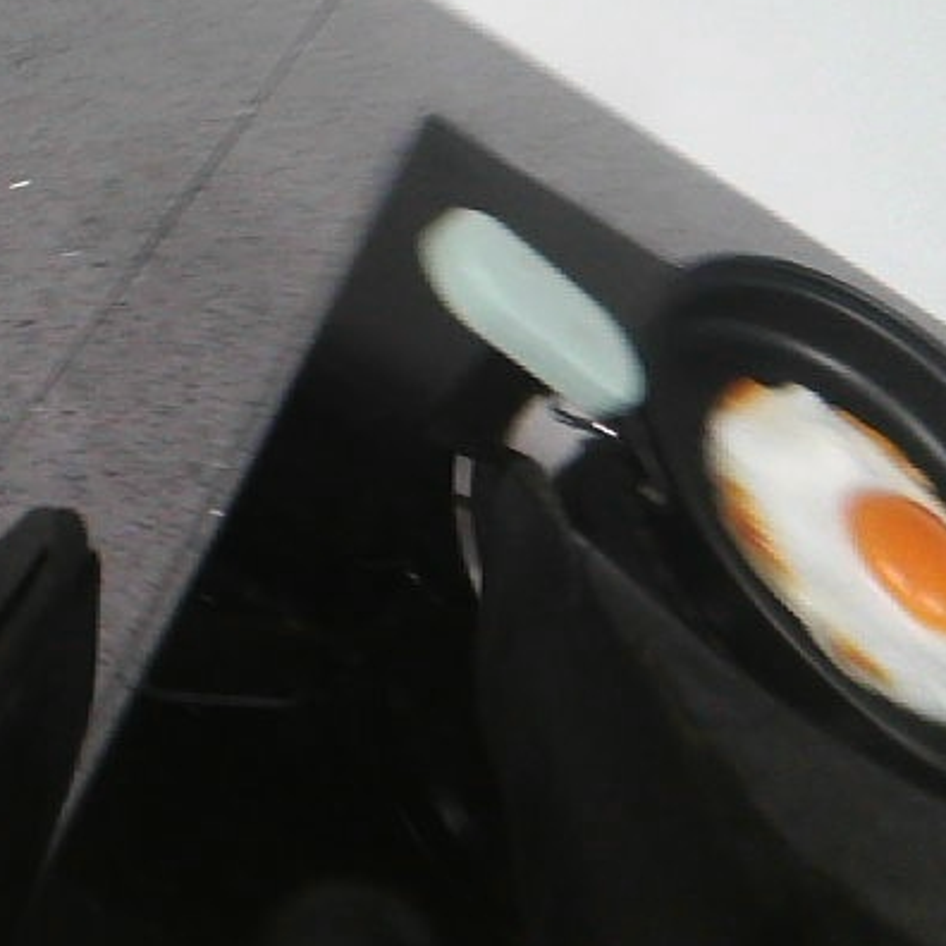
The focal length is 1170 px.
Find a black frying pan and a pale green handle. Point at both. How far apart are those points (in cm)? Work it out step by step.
Black frying pan: pixel (770, 321), depth ≈ 37.9 cm
Pale green handle: pixel (488, 275), depth ≈ 25.2 cm
Offset across the image ≈ 10.9 cm
Depth offset = 37.9 - 25.2 = 12.7 cm
Distance = √(offset across the image² + depth offset²) = √(10.9² + 12.7²) = 16.7 cm
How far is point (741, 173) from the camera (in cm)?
59.3
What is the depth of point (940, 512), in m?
0.343
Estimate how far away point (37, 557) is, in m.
0.102
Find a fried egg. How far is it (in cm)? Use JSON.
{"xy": [832, 514], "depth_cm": 32.8}
